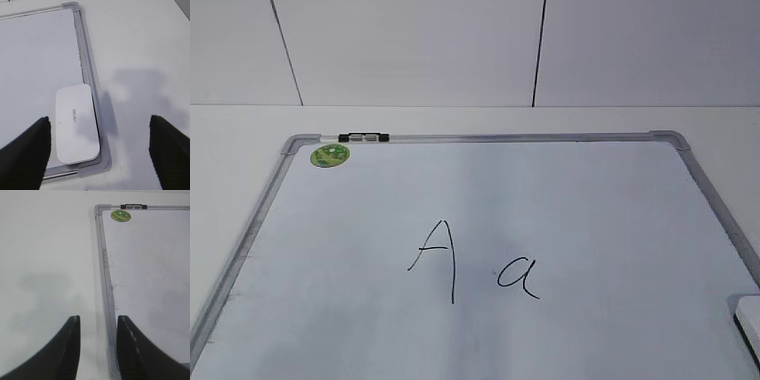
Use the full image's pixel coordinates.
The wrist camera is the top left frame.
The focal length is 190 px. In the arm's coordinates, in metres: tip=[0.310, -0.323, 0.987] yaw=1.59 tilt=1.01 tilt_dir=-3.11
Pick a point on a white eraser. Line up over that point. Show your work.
White eraser: pixel (75, 123)
Going straight down, the gripper lands at: (98, 178)
Error right in the picture: about -0.034 m
Error up in the picture: about 0.072 m
Picture right, in the arm's axes = (cos(yaw), sin(yaw)) = (cos(1.59), sin(1.59)) = (-0.019, 1.000)
Picture up, in the arm's axes = (-sin(yaw), cos(yaw)) = (-1.000, -0.019)
Move = error right * picture right + error up * picture up = -0.034 * (-0.019, 1.000) + 0.072 * (-1.000, -0.019) = (-0.071, -0.035) m
Target = tip + move = (0.310, -0.323) + (-0.071, -0.035) = (0.239, -0.358) m
Length of the move = sqrt((-0.071)^2 + (-0.035)^2) = 0.079 m
Lined up before the move (within 0.02 m)? 0.079 >= 0.02, so no
